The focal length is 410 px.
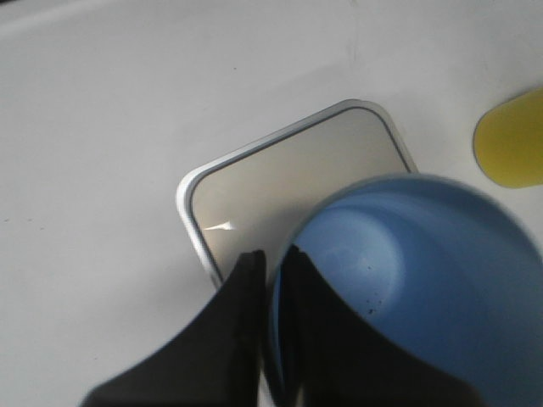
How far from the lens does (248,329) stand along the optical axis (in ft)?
0.265

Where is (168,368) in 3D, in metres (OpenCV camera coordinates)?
(-0.016, 0.029, 0.065)

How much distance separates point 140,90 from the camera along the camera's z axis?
279 mm

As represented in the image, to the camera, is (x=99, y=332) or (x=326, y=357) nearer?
(x=326, y=357)

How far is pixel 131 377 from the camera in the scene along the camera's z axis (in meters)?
0.063

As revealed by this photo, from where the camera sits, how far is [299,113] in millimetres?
291

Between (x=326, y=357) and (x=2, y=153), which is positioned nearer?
(x=326, y=357)

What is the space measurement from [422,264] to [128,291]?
17.8 centimetres

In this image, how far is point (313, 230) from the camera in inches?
7.46

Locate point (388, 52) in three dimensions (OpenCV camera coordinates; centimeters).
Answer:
(8.6, -9.8, 31.0)

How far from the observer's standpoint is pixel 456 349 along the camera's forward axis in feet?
0.536

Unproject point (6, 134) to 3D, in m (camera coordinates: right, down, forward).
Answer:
(-0.167, -0.032, 0.263)

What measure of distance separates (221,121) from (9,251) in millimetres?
153

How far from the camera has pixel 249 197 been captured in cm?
24.3

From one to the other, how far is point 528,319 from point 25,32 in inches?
12.48

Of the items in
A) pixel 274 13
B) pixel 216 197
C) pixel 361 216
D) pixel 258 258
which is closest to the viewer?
pixel 258 258

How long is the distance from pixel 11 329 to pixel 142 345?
0.077m

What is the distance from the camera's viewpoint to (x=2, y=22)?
0.271m

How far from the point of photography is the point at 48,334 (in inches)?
10.00

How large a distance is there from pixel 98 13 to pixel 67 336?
209mm

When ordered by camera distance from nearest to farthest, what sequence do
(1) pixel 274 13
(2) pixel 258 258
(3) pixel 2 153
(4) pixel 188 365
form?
(4) pixel 188 365, (2) pixel 258 258, (3) pixel 2 153, (1) pixel 274 13

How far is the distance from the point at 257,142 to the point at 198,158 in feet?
0.159

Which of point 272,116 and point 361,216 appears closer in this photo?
point 361,216
